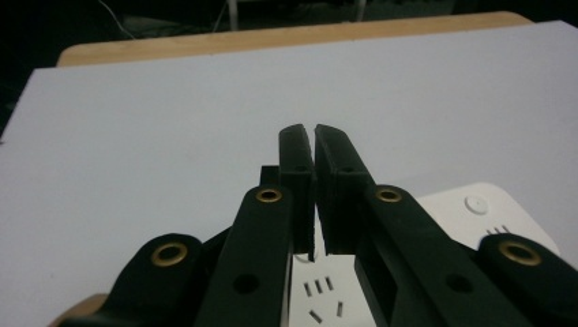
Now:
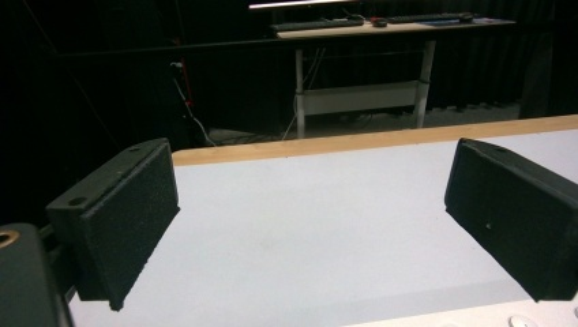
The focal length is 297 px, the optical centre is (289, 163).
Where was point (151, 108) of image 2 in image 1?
out of view
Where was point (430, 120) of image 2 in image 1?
[370, 12]
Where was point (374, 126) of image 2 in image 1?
[313, 17]
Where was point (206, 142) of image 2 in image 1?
[121, 33]
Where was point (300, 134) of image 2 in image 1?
[233, 24]
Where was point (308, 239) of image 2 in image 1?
[237, 146]
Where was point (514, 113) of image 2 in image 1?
[448, 8]
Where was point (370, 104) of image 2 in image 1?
out of view
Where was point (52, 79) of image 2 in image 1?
out of view
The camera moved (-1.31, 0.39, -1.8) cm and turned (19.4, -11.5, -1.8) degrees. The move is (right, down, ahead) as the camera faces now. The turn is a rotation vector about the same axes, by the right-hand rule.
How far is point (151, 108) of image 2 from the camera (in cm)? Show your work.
Same point in image 1: out of view, so can't triangulate
Estimated depth ≈ 146.7 cm
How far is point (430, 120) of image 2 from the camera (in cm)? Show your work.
Same point in image 1: (370, 12)
Lens distortion: small
Corrected for the turn = (370, 12) rotated by (-19.4, 11.5, 1.8) degrees = (430, 121)
Disparity in y = 121 - 120 = 1 px, too small to triangulate
Estimated depth ≈ 251.5 cm
